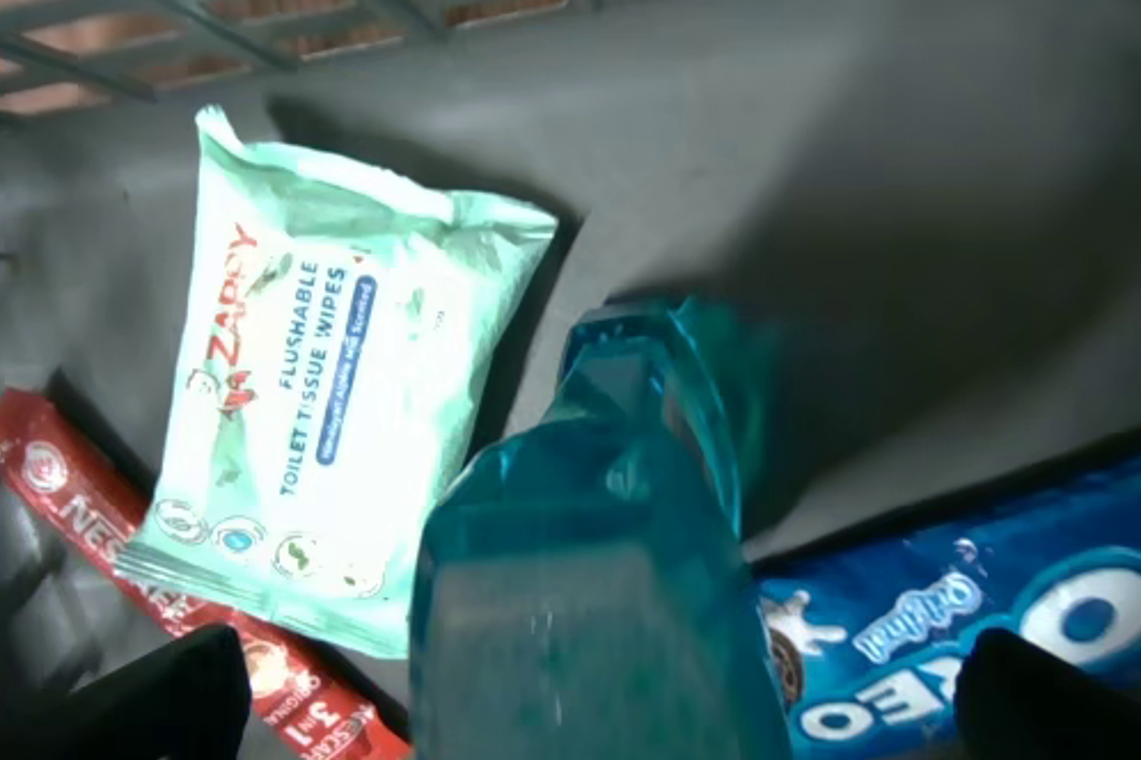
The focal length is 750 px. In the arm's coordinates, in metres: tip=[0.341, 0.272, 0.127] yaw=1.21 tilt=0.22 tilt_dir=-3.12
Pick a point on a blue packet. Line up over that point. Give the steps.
Blue packet: at (1132, 564)
Spot straight below the gripper: (628, 436)
Gap right in the picture ≈ 0.117 m
Gap up in the picture ≈ -0.019 m
Picture right, in the arm's axes = (cos(yaw), sin(yaw)) = (cos(1.21), sin(1.21)) = (0.353, 0.936)
Picture up, in the arm's axes = (-sin(yaw), cos(yaw)) = (-0.936, 0.353)
Move = gap right × picture right + gap up × picture up = 0.117 × (0.353, 0.936) + (-0.019) × (-0.936, 0.353) = (0.059, 0.103) m
Goal = tip + move = (0.341, 0.272) + (0.059, 0.103) = (0.400, 0.375) m
Distance to move = √(0.059² + 0.103²) = 0.119 m
Lined up before moving (within 0.02 m)? 0.119 ≥ 0.02, so no
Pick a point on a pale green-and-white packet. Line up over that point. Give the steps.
Pale green-and-white packet: at (365, 268)
Spot straight below the gripper: (628, 436)
Gap right in the picture ≈ -0.059 m
Gap up in the picture ≈ 0.044 m
Picture right, in the arm's axes = (cos(yaw), sin(yaw)) = (cos(1.21), sin(1.21)) = (0.353, 0.936)
Picture up, in the arm's axes = (-sin(yaw), cos(yaw)) = (-0.936, 0.353)
Move = gap right × picture right + gap up × picture up = -0.059 × (0.353, 0.936) + 0.044 × (-0.936, 0.353) = (-0.062, -0.040) m
Goal = tip + move = (0.341, 0.272) + (-0.062, -0.040) = (0.279, 0.232) m
Distance to move = √((-0.062)² + (-0.040)²) = 0.074 m
Lined up before moving (within 0.02 m)? 0.074 ≥ 0.02, so no
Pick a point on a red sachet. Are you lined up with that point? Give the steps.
Red sachet: at (33, 449)
Spot straight below the gripper: (628, 436)
Gap right in the picture ≈ -0.168 m
Gap up in the picture ≈ -0.010 m
Picture right, in the arm's axes = (cos(yaw), sin(yaw)) = (cos(1.21), sin(1.21)) = (0.353, 0.936)
Picture up, in the arm's axes = (-sin(yaw), cos(yaw)) = (-0.936, 0.353)
Move = gap right × picture right + gap up × picture up = -0.168 × (0.353, 0.936) + (-0.010) × (-0.936, 0.353) = (-0.050, -0.161) m
Goal = tip + move = (0.341, 0.272) + (-0.050, -0.161) = (0.291, 0.111) m
Distance to move = √((-0.050)² + (-0.161)²) = 0.169 m
Lined up (within 0.02 m)? 0.169 ≥ 0.02, so no
